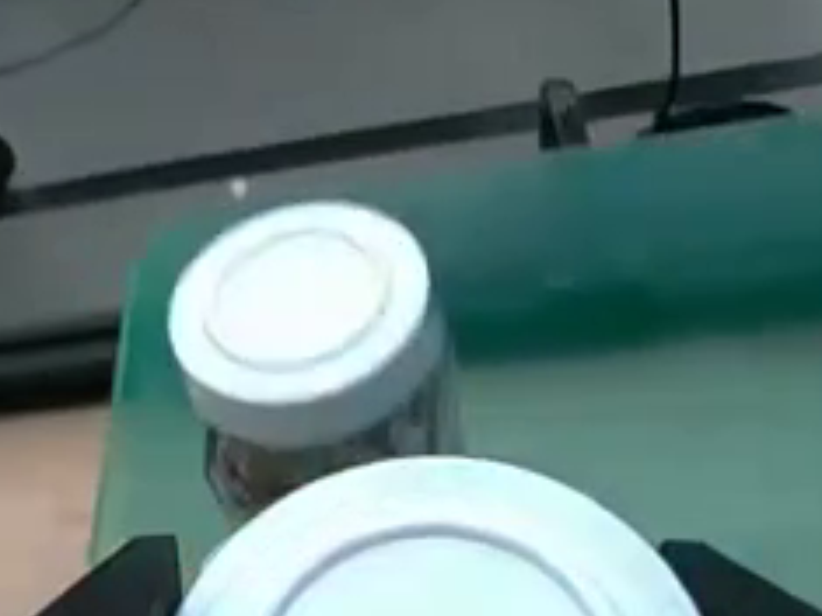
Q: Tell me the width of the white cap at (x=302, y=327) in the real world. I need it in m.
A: 0.044 m
